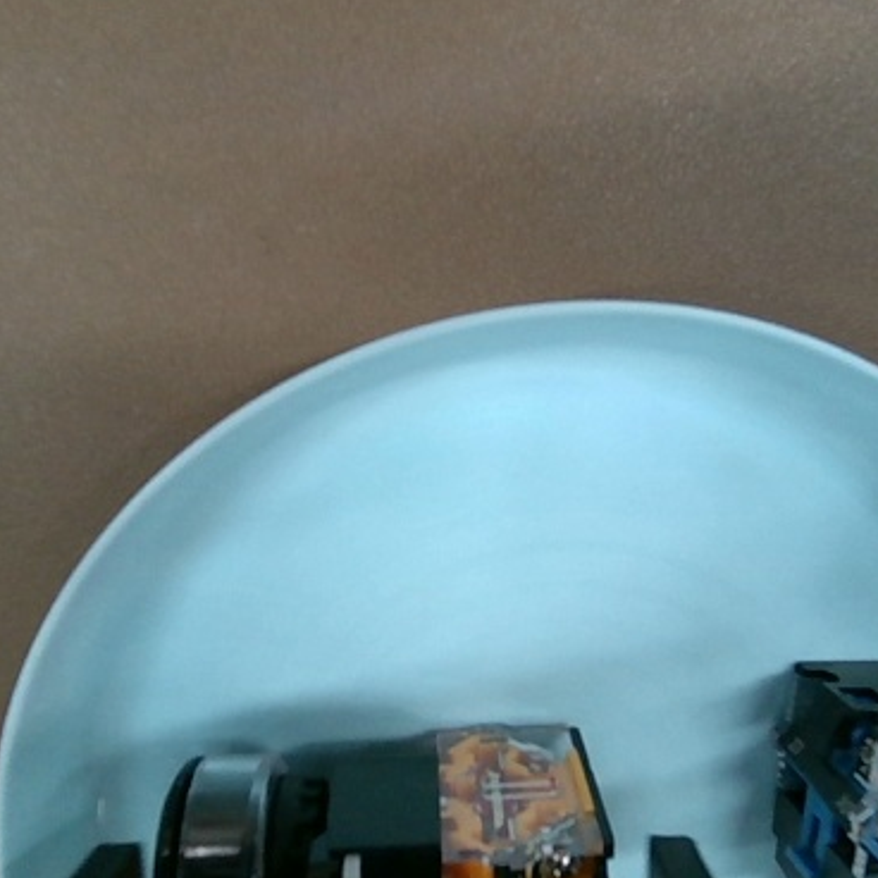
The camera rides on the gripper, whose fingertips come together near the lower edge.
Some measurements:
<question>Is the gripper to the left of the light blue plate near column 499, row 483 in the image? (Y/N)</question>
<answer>Y</answer>
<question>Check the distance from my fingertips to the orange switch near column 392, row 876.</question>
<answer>about 0.036 m</answer>
